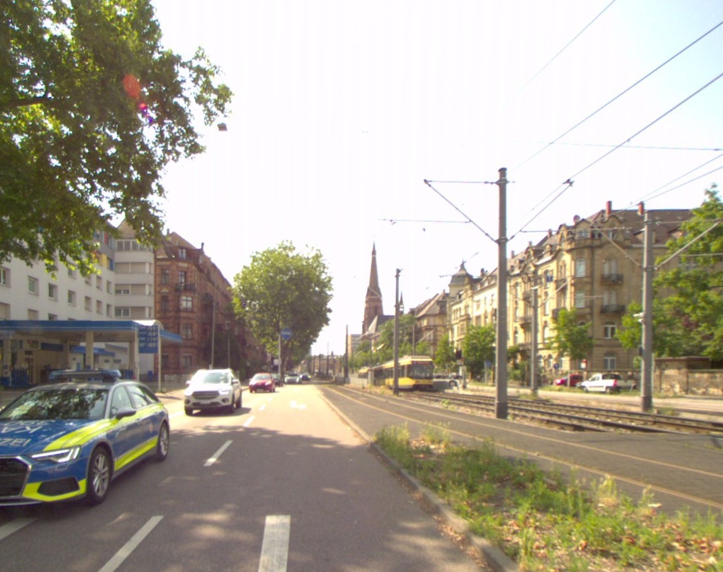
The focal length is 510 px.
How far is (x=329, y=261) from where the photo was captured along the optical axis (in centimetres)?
7898

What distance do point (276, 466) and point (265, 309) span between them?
2453 inches

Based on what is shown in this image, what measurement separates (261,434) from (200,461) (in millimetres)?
3841

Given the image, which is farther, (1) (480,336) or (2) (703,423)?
(1) (480,336)

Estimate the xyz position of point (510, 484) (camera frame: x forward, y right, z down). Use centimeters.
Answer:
(662, 189, 259)

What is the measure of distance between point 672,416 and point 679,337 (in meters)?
18.4

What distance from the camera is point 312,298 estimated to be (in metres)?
75.2

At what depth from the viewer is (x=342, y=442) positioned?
36.7ft

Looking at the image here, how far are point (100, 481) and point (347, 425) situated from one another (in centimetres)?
899

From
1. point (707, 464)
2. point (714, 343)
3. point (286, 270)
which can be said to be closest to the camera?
point (707, 464)

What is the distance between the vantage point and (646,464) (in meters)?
8.76

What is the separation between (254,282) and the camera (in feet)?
241

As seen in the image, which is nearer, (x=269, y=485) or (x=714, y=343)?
(x=269, y=485)

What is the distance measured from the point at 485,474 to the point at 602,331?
61739 millimetres

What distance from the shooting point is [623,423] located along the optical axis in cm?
1725

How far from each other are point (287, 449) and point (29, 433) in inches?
215

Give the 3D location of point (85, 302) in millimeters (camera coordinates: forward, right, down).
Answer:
(50333, -29556, 1468)

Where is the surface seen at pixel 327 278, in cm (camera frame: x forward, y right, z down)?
(7546, -563, -90)

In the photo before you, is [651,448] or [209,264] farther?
[209,264]

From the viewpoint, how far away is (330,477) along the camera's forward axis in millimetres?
7471

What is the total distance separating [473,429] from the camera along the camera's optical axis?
1323cm

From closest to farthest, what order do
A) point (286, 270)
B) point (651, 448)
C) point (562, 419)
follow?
point (651, 448), point (562, 419), point (286, 270)

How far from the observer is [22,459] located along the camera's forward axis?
178 inches
